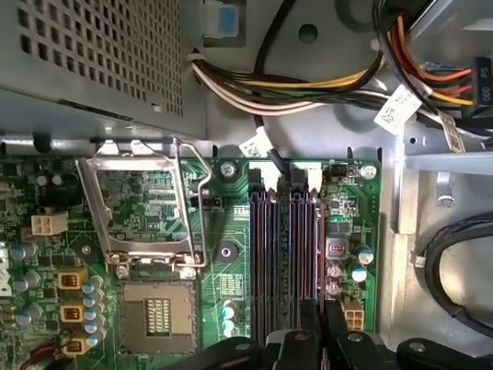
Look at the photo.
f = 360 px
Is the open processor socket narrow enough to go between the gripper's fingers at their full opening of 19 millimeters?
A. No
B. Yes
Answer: A. No
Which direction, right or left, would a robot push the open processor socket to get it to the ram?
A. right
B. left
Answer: A. right
